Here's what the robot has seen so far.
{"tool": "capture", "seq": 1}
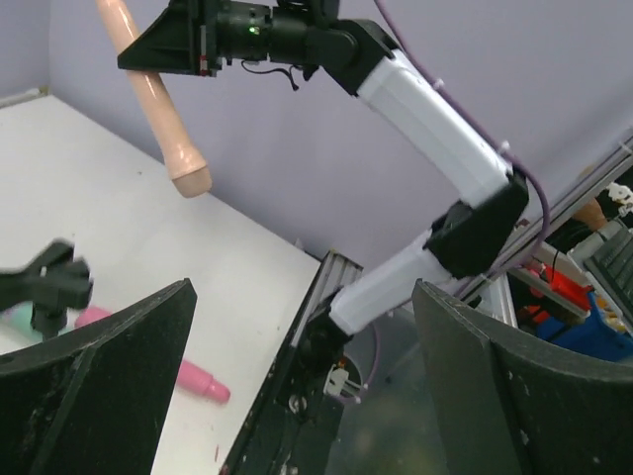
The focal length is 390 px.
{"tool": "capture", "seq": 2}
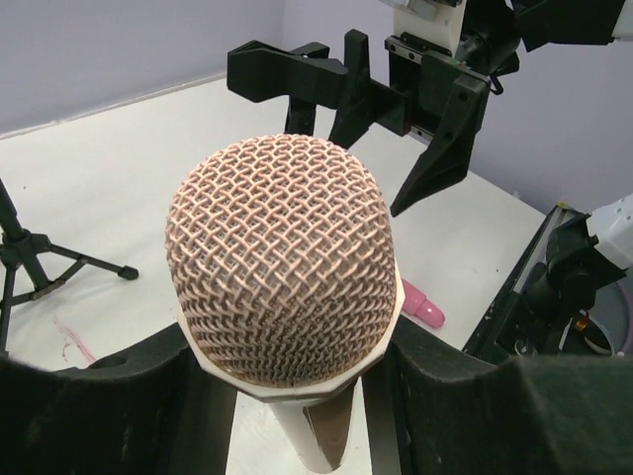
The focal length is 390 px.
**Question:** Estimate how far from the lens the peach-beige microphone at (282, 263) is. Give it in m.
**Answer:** Roughly 0.067m.

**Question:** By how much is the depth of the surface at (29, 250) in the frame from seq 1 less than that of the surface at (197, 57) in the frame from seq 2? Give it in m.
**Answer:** 0.220m.

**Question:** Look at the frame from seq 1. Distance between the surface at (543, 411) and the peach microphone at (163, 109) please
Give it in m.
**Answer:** Roughly 0.453m.

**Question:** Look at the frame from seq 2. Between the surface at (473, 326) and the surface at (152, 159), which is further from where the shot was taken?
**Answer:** The surface at (152, 159).

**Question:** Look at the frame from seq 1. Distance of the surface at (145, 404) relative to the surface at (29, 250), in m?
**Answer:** Roughly 0.620m.

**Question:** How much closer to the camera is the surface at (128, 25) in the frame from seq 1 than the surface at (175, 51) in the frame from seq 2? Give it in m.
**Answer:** 0.363m.

